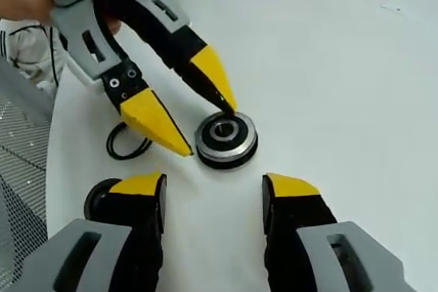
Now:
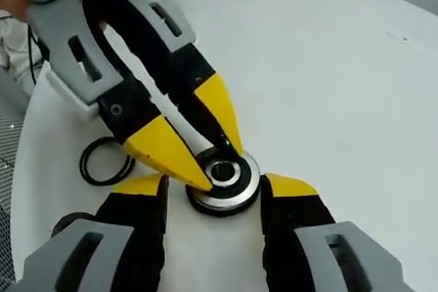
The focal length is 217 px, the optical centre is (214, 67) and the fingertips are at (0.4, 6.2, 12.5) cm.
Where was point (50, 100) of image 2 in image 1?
[75, 90]
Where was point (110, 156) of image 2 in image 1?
[132, 134]
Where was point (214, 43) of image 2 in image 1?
[217, 34]
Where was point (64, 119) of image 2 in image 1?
[90, 106]
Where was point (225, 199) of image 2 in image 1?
[227, 151]
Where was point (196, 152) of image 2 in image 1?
[203, 117]
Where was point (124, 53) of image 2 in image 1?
[135, 43]
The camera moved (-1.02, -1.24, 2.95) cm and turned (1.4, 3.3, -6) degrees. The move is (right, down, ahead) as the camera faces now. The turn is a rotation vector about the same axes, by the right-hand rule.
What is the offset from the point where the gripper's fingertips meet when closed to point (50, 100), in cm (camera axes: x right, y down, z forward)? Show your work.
Same point in image 1: (75, 90)
Lens distortion: too large to triangulate
Depth by eye ~ 19.1 cm
Right of the camera ~ -18.3 cm
Down from the camera ~ 3.7 cm
Offset = (right, down, depth) - fingertips = (-18.3, 3.7, 19.1) - (0.4, 6.2, 12.5) = (-18.7, -2.5, 6.6) cm
Between the fingers? no
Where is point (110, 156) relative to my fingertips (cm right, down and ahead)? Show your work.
Same point in image 1: (132, 134)
Lens distortion: too large to triangulate
Depth by eye ~ 13.8 cm
Right of the camera ~ -7.7 cm
Down from the camera ~ 6.5 cm
Offset = (right, down, depth) - fingertips = (-7.7, 6.5, 13.8) - (0.4, 6.2, 12.5) = (-8.1, 0.3, 1.3) cm
Between the fingers? no
